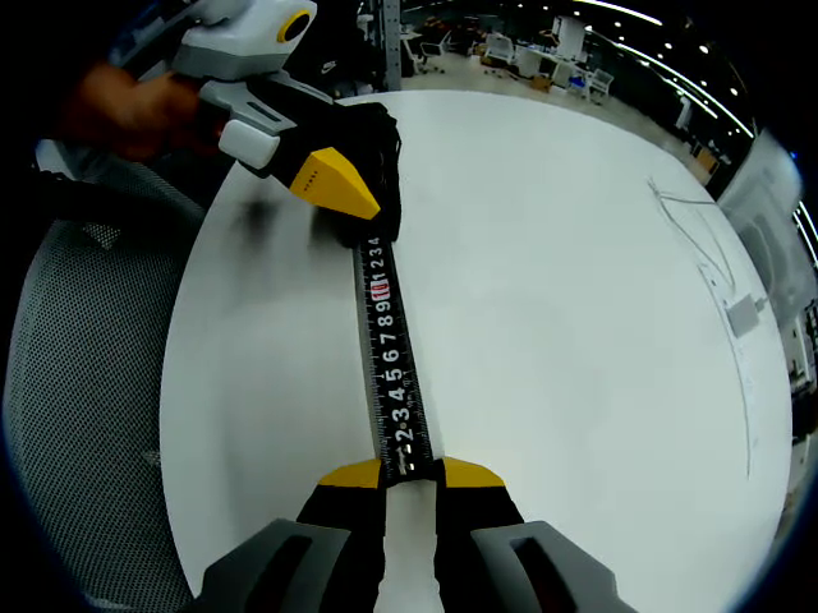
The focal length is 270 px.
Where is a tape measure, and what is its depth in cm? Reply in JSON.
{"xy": [396, 402], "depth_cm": 11.4}
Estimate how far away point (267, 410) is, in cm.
13.1
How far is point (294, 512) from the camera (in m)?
0.108
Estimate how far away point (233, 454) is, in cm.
11.9
